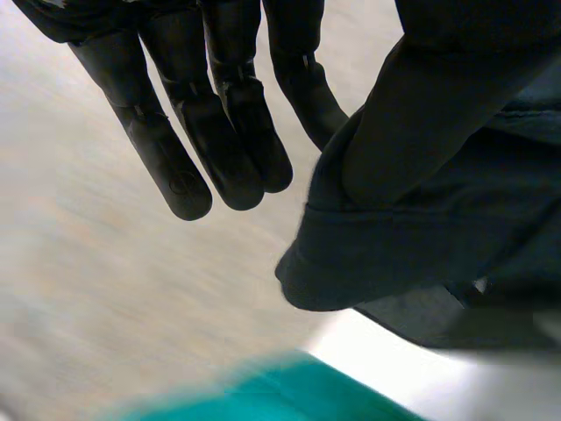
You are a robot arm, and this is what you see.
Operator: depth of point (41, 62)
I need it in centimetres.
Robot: It's 57.5 cm away.
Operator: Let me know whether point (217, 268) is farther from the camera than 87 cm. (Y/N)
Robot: N
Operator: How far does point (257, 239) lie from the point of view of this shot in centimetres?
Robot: 60.3 cm.
